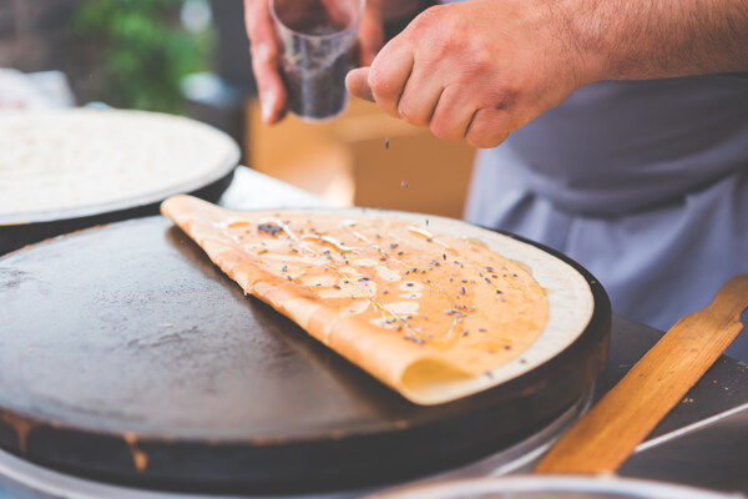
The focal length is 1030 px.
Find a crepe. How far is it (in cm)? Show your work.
Pixel: (397, 290)
Opposite edges: (165, 211), (572, 338)
Apparent size = √((572 − 165)² + (338 − 211)²) = 426 px
Physical size ≈ 27.0 cm
Distance from the camera = focal length × physical size / apparent size = 1030 × 27.0 / 426 = 65.3 cm
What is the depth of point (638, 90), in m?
0.846
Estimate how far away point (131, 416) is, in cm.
52.2
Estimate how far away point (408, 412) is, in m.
0.524
